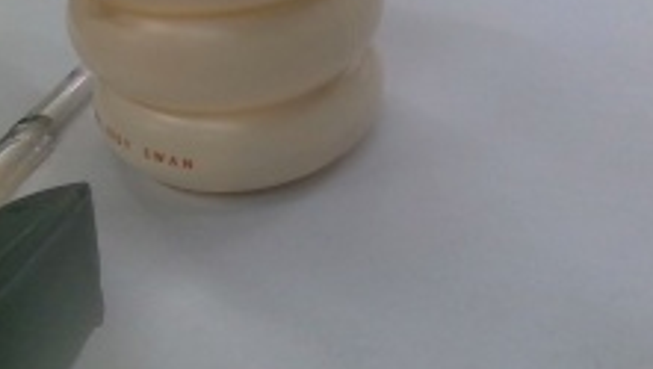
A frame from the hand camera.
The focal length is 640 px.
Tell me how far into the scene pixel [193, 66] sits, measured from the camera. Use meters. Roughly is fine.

Roughly 0.18 metres from the viewpoint.

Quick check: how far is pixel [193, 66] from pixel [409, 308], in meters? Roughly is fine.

Around 0.09 metres.

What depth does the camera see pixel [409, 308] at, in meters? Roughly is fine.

Looks like 0.18 metres.

